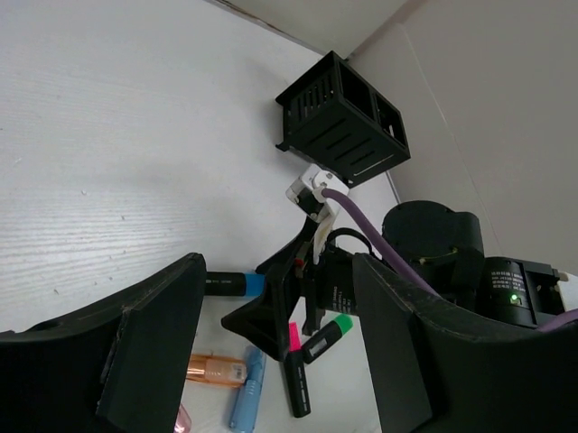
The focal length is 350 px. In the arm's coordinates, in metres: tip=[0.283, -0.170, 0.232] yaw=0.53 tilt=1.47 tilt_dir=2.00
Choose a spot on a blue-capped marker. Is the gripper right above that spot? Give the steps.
Blue-capped marker: at (221, 283)
Where the gripper would land: (103, 343)
Error right in the picture ≈ 0.097 m
Error up in the picture ≈ 0.073 m
Picture right, in the arm's axes = (cos(yaw), sin(yaw)) = (cos(0.53), sin(0.53)) = (0.863, 0.506)
Picture up, in the arm's axes = (-sin(yaw), cos(yaw)) = (-0.506, 0.863)
Move = error right · picture right + error up · picture up = 0.097 · (0.863, 0.506) + 0.073 · (-0.506, 0.863) = (0.047, 0.112) m
Goal = tip + move = (0.283, -0.170) + (0.047, 0.112) = (0.330, -0.058) m
Length of the move = √(0.047² + 0.112²) = 0.121 m
Lined up (within 0.02 m)? 0.121 ≥ 0.02, so no
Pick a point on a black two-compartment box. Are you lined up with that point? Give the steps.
Black two-compartment box: at (340, 124)
Where the gripper would land: (103, 343)
Error right in the picture ≈ 0.212 m
Error up in the picture ≈ 0.320 m
Picture right, in the arm's axes = (cos(yaw), sin(yaw)) = (cos(0.53), sin(0.53)) = (0.863, 0.506)
Picture up, in the arm's axes = (-sin(yaw), cos(yaw)) = (-0.506, 0.863)
Move = error right · picture right + error up · picture up = 0.212 · (0.863, 0.506) + 0.320 · (-0.506, 0.863) = (0.021, 0.383) m
Goal = tip + move = (0.283, -0.170) + (0.021, 0.383) = (0.304, 0.213) m
Length of the move = √(0.021² + 0.383²) = 0.384 m
Lined up (within 0.02 m)? 0.384 ≥ 0.02, so no
